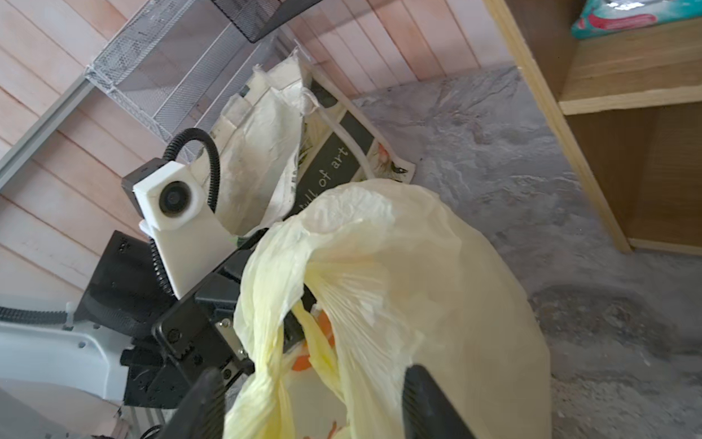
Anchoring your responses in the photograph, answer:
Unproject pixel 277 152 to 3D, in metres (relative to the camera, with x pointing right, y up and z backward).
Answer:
(-0.119, 0.100, -0.576)

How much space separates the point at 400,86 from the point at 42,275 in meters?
0.787

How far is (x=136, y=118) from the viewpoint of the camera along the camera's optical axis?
66.3 cm

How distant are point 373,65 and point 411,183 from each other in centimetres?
34.0

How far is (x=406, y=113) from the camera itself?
69.3 centimetres

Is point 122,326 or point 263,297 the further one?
point 122,326

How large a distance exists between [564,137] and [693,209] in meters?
0.134

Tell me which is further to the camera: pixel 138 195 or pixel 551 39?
pixel 551 39

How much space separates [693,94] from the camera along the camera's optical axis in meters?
0.208

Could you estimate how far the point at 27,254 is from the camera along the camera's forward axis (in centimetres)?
64.5

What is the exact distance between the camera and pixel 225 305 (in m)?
0.226

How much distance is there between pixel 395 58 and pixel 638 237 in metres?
0.537

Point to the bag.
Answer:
(411, 284)

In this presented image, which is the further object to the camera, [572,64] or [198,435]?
[572,64]

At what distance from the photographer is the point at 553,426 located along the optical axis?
0.325 meters

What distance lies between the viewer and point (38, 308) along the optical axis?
317mm

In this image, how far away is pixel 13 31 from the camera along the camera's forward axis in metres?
0.577

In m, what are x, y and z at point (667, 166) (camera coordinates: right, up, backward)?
(0.265, 0.046, -0.349)

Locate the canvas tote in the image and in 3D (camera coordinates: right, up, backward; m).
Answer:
(264, 144), at (-0.138, 0.112, -0.573)
